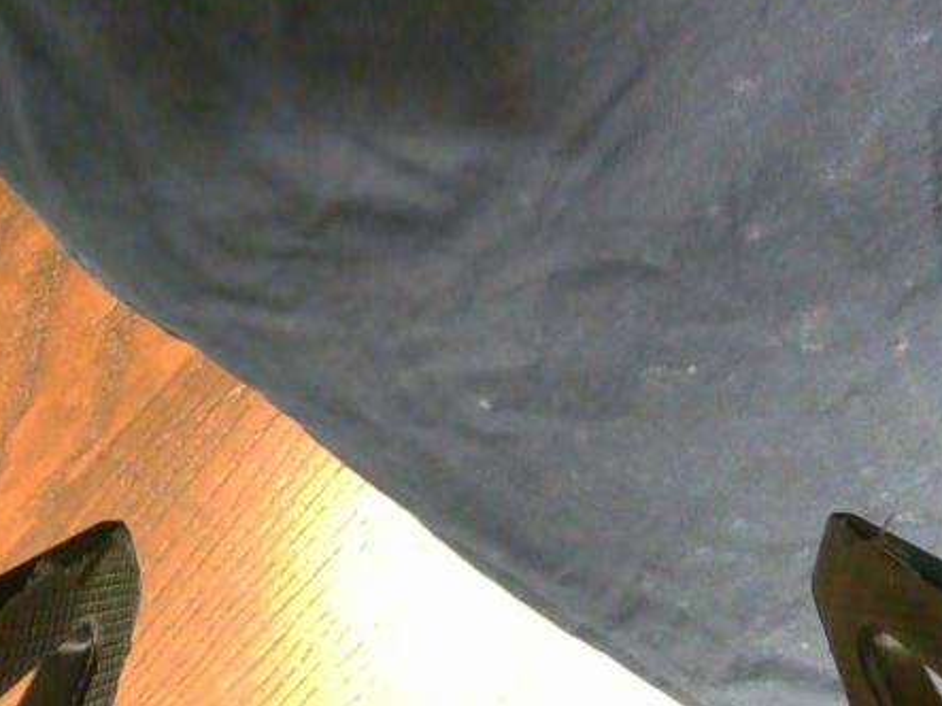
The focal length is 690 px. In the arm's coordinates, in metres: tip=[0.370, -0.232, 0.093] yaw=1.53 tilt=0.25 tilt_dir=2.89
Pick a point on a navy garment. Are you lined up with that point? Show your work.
Navy garment: at (649, 220)
Where the gripper would land: (452, 385)
Offset right in the image: about 0.051 m
Offset up in the image: about 0.045 m
Image right, in the arm's axes = (cos(yaw), sin(yaw)) = (cos(1.53), sin(1.53)) = (0.041, 0.999)
Image up, in the arm's axes = (-sin(yaw), cos(yaw)) = (-0.999, 0.041)
Move = offset right * image right + offset up * image up = 0.051 * (0.041, 0.999) + 0.045 * (-0.999, 0.041) = (-0.043, 0.053) m
Target = tip + move = (0.370, -0.232) + (-0.043, 0.053) = (0.327, -0.179) m
Distance to move = sqrt((-0.043)^2 + 0.053^2) = 0.068 m
Lined up (within 0.02 m)? 0.068 >= 0.02, so no
